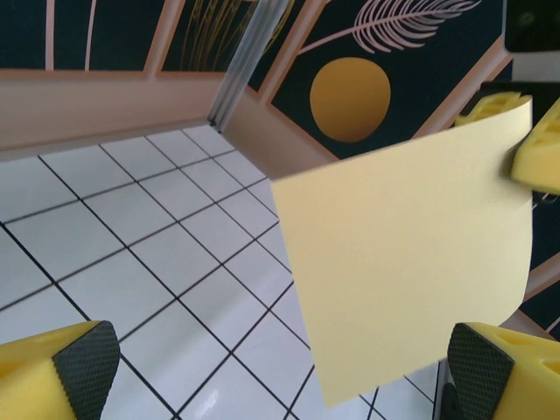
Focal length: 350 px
How far in the gripper's pointing direction does the paper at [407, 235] lie beyond the fingertips?

90 millimeters

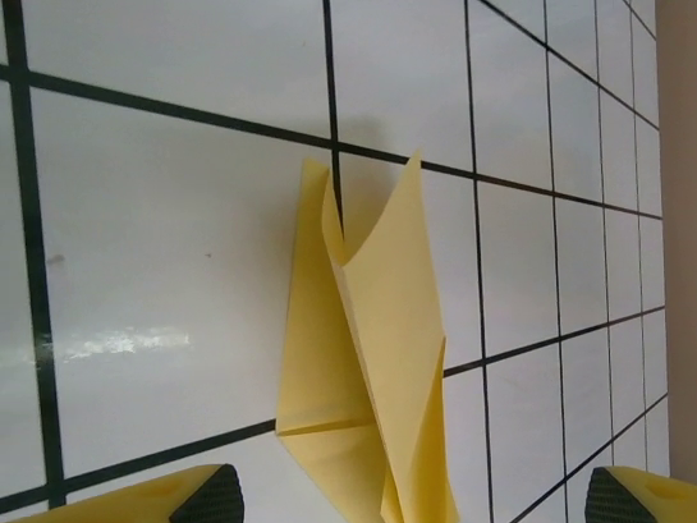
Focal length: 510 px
How far in the gripper's pointing direction does the paper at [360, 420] lie beyond the fingertips?

93 millimeters

